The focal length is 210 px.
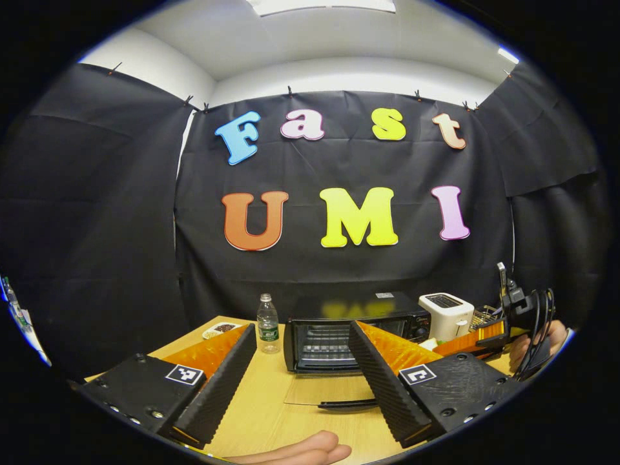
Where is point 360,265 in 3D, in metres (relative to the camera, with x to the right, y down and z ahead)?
(0.209, 0.156, 0.830)

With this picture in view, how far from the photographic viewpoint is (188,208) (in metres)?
0.897

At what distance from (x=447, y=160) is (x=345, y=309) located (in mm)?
966

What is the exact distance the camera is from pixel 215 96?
3.796ft

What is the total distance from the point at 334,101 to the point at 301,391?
4.581 ft

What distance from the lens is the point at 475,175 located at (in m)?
0.761

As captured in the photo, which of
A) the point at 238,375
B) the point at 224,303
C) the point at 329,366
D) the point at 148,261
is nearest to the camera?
the point at 238,375

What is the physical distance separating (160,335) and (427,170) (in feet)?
5.126

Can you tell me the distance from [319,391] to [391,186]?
0.904 m

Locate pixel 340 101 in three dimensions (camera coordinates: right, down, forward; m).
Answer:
(0.179, -0.846, 0.938)

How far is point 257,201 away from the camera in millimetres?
900

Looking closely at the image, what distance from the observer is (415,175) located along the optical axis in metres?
0.854

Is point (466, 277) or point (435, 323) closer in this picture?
point (435, 323)

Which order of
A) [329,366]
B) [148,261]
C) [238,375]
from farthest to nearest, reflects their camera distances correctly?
[148,261] > [329,366] > [238,375]

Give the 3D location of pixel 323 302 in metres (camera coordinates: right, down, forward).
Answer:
(0.037, 0.207, 0.510)

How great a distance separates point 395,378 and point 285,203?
0.872 metres

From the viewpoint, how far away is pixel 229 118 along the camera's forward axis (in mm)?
969

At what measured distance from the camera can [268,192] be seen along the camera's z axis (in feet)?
2.964

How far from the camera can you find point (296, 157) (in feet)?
3.024

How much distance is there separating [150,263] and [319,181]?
87.7 centimetres

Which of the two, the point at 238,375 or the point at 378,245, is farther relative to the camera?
the point at 378,245

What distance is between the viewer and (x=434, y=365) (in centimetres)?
6.1

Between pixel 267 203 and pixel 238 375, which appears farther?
pixel 267 203
